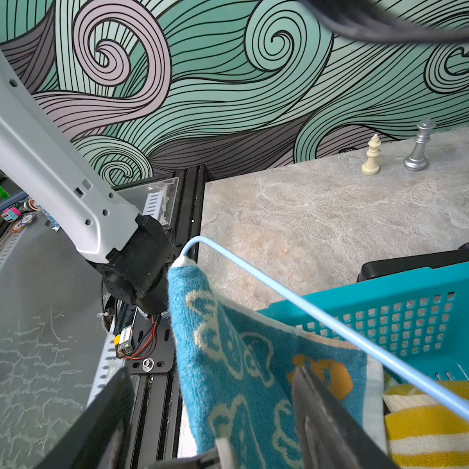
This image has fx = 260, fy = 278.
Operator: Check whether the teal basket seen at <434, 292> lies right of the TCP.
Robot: yes
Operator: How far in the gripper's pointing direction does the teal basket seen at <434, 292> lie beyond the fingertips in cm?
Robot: 11.6 centimeters
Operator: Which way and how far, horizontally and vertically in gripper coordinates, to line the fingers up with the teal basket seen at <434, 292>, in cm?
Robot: 19.0 centimeters to the right, 5.4 centimeters down
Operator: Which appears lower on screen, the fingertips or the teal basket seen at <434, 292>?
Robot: the fingertips
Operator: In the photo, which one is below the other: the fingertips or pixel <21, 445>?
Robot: pixel <21, 445>
